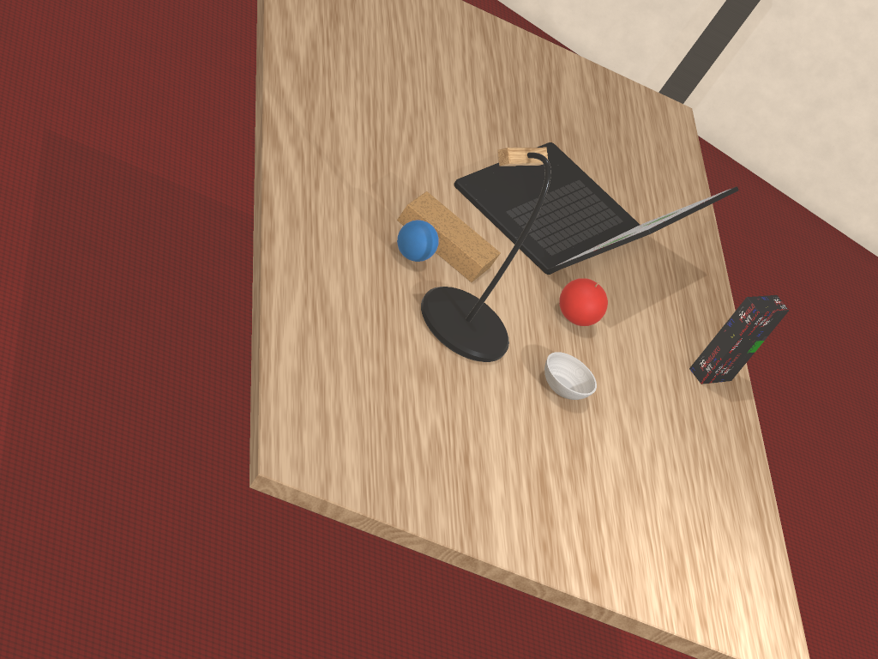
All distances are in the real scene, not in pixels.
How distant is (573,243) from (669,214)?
0.180 metres

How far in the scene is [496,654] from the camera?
4983 mm

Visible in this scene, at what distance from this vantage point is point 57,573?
4.516m

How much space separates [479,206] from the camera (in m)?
4.411

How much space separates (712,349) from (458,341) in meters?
0.525

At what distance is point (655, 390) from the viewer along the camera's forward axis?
4294mm

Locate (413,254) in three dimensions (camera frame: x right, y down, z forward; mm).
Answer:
(-40, -120, 4156)

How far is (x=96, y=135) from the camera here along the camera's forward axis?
5.540m

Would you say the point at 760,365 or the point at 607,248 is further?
the point at 760,365

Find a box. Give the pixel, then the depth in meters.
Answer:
(453, 237), 4.237 meters

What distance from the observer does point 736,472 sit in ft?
13.921

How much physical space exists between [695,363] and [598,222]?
0.341 meters

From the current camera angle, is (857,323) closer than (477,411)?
No

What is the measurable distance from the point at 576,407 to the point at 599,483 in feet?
0.553

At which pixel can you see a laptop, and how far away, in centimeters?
(564, 213), 453.4 centimeters

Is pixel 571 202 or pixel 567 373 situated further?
pixel 571 202

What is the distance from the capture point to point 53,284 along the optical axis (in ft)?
16.712

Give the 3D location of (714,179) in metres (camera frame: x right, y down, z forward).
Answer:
(0.728, -0.395, 6.884)

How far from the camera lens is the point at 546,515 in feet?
12.733
